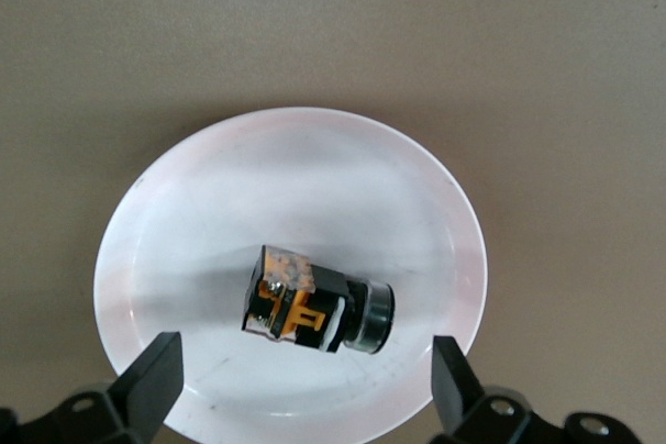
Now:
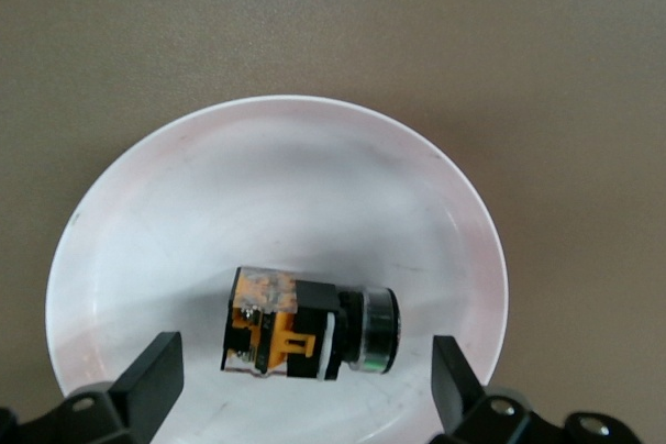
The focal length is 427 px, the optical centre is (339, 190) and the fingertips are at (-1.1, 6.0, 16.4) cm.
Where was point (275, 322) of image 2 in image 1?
[295, 298]
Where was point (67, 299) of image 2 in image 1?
[115, 250]
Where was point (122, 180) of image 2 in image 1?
[182, 156]
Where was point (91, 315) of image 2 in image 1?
[131, 266]
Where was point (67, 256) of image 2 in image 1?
[123, 213]
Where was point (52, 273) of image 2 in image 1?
[109, 226]
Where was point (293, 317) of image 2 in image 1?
[308, 295]
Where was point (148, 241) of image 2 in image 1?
[190, 210]
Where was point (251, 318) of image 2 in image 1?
[274, 291]
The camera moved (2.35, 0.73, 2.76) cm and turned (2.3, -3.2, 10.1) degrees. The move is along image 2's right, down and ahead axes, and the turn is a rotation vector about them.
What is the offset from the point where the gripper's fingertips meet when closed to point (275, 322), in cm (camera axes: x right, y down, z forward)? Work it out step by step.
Same point in image 1: (295, 298)
Lens distortion: small
Without the rotation = (295, 298) rotated by (-2.3, 3.2, -10.1) degrees = (340, 320)
Shift in x = 340 - 275 = 65 px
Pixels from centre = 340 - 339 = 1 px
Depth = (focal length * move right - pixels from centre * move ahead) / shift = (427 * 2.35 - 1 * 2.76) / 65 = (1003.45 - 2.76) / 65 = 1000.69 / 65 = 15.4 cm
Right of the camera = (x - centre x) * depth / focal length = (275 - 339) * 15.4 / 427 = -2.3 cm
Down from the camera = (y - centre y) * depth / focal length = (322 - 190) * 15.4 / 427 = 4.8 cm
Offset = (right, down, depth) - fingertips = (-2.3, 4.8, 15.4) - (-1.1, 6.0, 16.4) = (-1.2, -1.2, -1.0) cm
Between the fingers? maybe
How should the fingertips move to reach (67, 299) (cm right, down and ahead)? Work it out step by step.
Same point in image 1: (115, 250)
Lens distortion: small
Without the rotation = (115, 250) rotated by (-2.3, 3.2, -10.1) degrees = (158, 301)
Shift in x = 158 - 67 = 91 px
Pixels from centre = 158 - 339 = -181 px
Depth = (focal length * move right - pixels from centre * move ahead) / shift = (427 * 2.35 - (-181) * 2.76) / 91 = (1003.45 - (-499.56)) / 91 = 1503.01 / 91 = 16.5 cm
Right of the camera = (x - centre x) * depth / focal length = (67 - 339) * 16.5 / 427 = -10.5 cm
Down from the camera = (y - centre y) * depth / focal length = (299 - 190) * 16.5 / 427 = 4.2 cm
Offset = (right, down, depth) - fingertips = (-10.5, 4.2, 16.5) - (-1.1, 6.0, 16.4) = (-9.4, -1.8, 0.1) cm
Between the fingers? no
